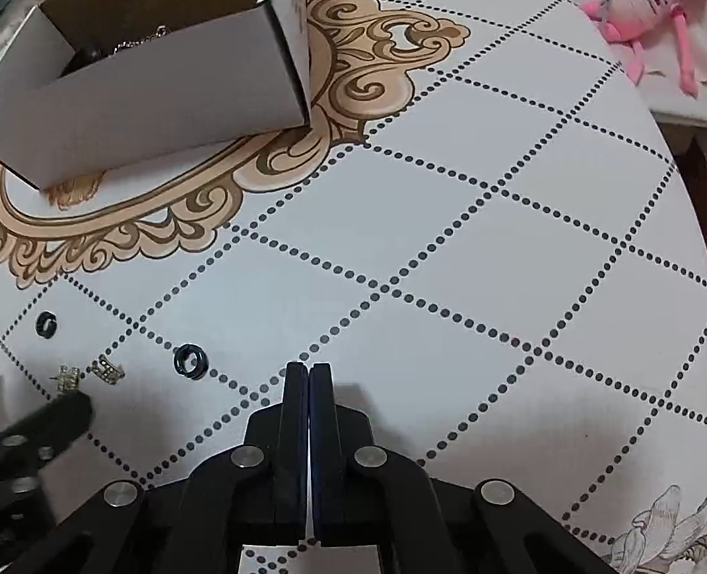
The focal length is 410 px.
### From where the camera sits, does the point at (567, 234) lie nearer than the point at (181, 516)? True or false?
False

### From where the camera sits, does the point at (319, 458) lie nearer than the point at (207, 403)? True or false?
True

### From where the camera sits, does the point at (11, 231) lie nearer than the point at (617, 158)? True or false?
False

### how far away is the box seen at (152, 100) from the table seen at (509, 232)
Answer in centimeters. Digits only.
15.7

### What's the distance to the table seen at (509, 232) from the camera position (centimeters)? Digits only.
15.2

